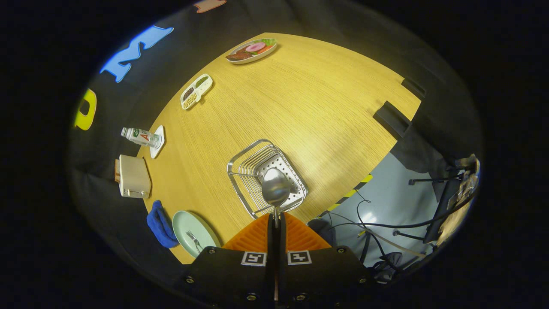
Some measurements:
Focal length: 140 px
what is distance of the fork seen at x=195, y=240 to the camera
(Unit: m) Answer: Approximately 0.291 m.
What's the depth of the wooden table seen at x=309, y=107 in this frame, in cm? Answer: Approximately 27.9 cm.
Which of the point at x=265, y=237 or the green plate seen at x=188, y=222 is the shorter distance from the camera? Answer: The point at x=265, y=237.
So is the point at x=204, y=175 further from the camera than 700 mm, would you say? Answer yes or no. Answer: No.
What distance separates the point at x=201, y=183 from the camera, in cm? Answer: Approximately 32.6 cm.
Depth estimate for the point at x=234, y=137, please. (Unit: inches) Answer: Approximately 12.6 in.
